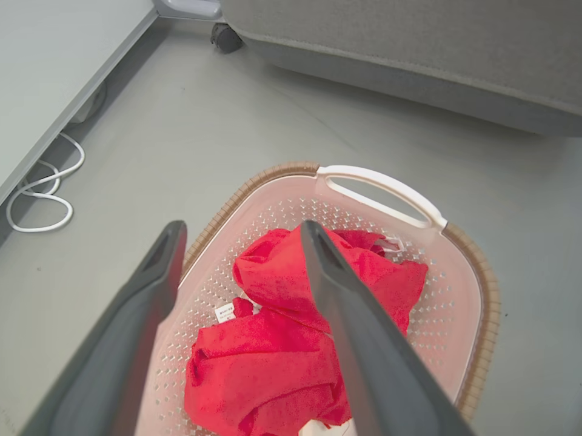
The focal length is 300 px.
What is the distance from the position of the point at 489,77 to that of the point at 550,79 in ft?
0.168

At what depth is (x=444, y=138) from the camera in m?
0.460

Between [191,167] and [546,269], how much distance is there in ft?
1.655

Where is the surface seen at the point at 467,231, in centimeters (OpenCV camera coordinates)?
(22.3, 1.6, 40.4)

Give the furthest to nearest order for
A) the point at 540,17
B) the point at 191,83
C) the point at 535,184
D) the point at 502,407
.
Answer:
the point at 191,83, the point at 535,184, the point at 502,407, the point at 540,17

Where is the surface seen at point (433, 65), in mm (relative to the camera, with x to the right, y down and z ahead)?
(161, -173, 347)

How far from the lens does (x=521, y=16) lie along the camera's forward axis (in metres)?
0.266

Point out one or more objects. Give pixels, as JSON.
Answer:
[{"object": "white handle", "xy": [381, 184]}]

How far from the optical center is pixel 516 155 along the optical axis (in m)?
0.435

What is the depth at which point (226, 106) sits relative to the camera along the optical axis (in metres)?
0.537

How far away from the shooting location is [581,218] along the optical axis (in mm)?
391

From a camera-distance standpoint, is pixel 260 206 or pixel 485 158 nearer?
pixel 260 206

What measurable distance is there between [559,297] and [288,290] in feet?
1.047

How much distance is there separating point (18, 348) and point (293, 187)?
19.32 inches

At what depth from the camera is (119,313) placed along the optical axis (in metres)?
0.066

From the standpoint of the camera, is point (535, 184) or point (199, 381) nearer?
point (199, 381)

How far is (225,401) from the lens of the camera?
245 mm

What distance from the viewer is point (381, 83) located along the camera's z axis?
0.419 m
